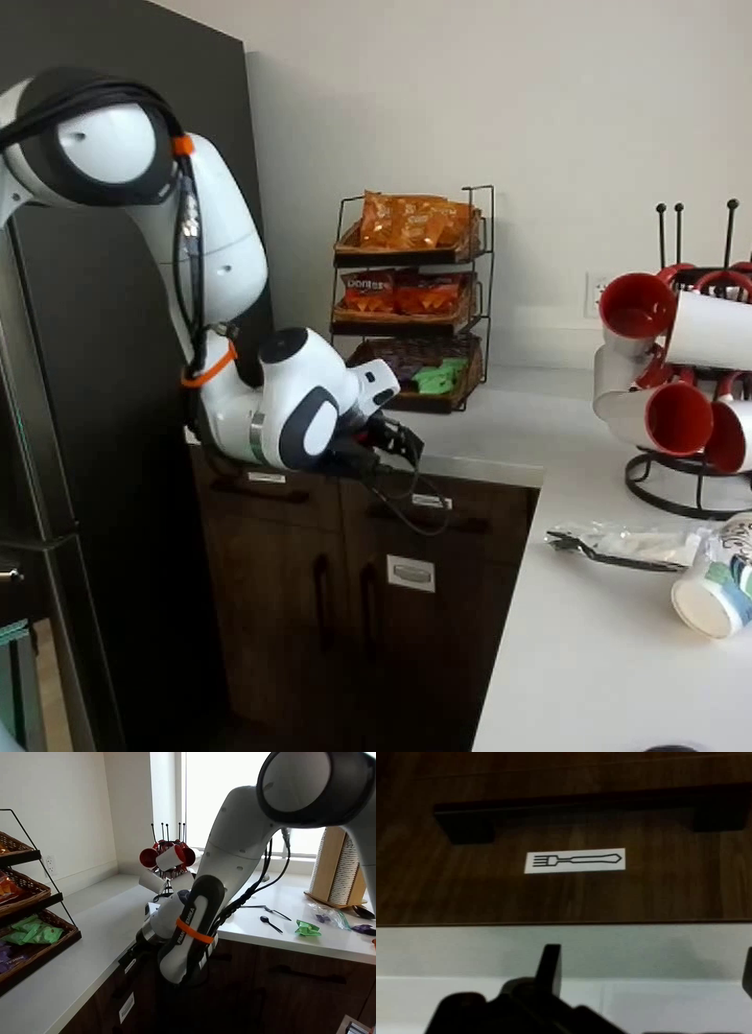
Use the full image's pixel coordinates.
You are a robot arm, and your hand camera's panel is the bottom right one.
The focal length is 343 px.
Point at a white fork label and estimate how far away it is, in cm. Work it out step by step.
Pixel: (574, 861)
Edges: (525, 863), (625, 859)
Size in the image = sqrt((625 - 525)^2 + (863 - 859)^2) = 100 px
Physical size: about 7.1 cm
Depth = focal length * physical size / size in the image = 343 * 7.1 / 100 = 24.4 cm
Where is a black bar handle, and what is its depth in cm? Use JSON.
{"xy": [594, 801], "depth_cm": 23.0}
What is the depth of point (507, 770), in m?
0.293
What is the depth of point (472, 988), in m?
0.207
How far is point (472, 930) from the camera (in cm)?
22.2
